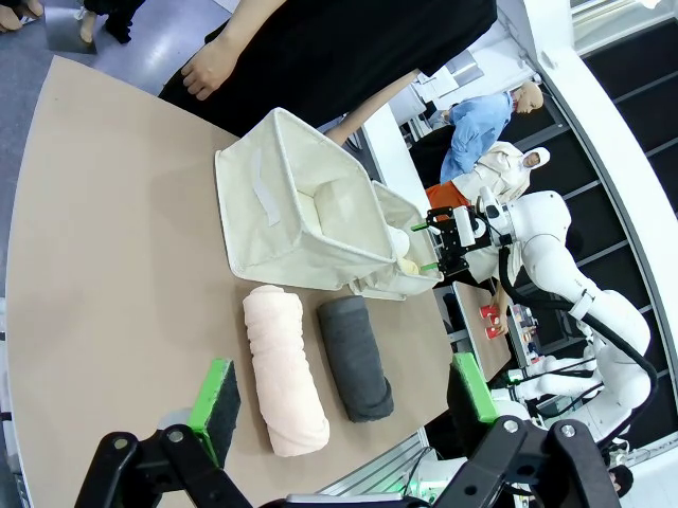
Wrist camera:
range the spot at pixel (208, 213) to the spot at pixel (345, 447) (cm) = 41.1
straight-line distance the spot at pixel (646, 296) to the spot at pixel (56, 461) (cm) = 450.3
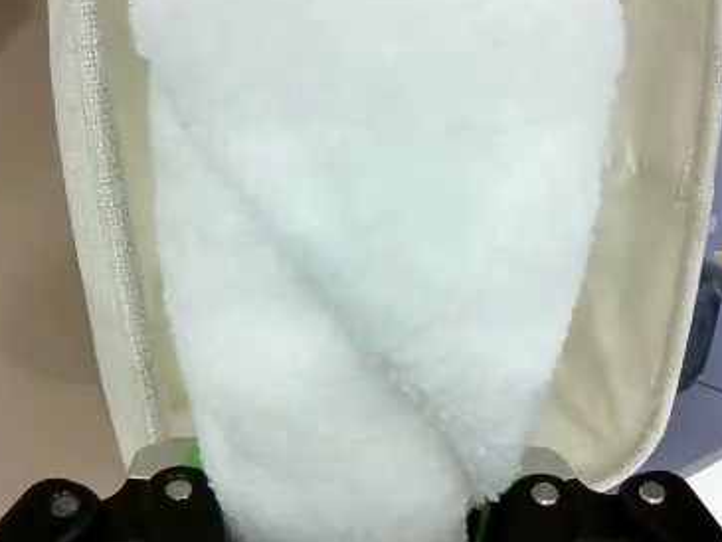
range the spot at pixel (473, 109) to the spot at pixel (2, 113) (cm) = 23.0
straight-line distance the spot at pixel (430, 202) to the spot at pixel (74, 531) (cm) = 7.0
